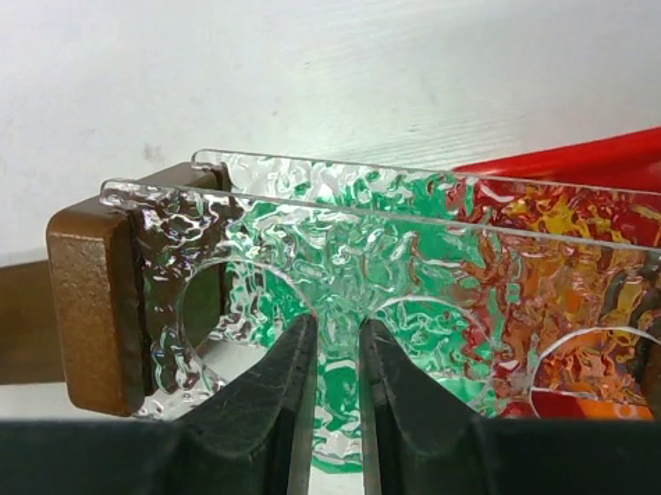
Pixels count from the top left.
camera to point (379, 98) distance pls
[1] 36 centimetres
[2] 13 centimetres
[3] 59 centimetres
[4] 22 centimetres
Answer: 1
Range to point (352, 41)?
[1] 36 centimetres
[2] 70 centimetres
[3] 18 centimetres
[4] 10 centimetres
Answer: 1
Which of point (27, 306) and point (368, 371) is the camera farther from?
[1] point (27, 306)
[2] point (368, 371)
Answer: 1
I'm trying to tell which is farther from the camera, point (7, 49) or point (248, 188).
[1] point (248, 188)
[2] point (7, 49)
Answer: 2
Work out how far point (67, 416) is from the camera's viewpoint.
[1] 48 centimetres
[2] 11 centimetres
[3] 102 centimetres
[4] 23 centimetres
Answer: 1
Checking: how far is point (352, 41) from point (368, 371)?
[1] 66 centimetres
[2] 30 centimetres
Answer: 2
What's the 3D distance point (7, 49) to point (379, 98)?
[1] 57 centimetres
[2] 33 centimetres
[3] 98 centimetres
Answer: 2
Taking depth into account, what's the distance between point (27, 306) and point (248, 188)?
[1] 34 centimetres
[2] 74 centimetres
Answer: 1
